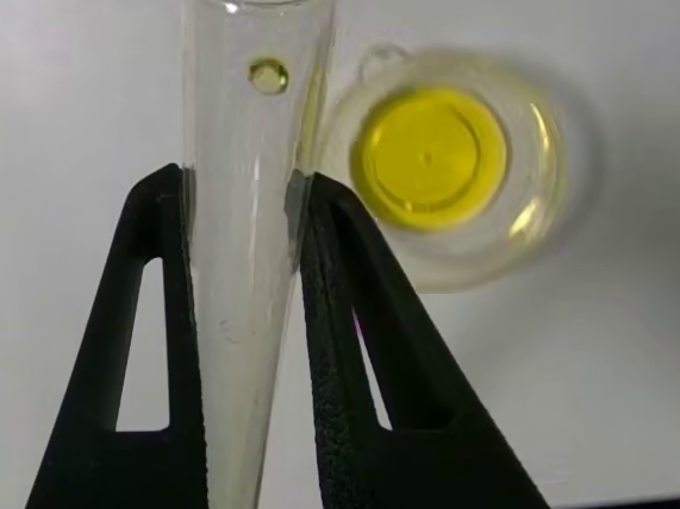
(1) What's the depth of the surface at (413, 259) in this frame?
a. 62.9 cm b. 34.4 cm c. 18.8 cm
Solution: b
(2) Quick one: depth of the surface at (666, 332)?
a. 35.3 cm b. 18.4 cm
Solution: a
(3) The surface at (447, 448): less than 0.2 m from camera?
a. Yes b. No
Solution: a
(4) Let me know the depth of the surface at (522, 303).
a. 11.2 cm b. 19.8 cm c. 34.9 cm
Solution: c
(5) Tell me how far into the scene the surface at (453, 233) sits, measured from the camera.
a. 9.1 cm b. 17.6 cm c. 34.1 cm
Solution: c
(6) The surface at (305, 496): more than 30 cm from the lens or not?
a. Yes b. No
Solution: a
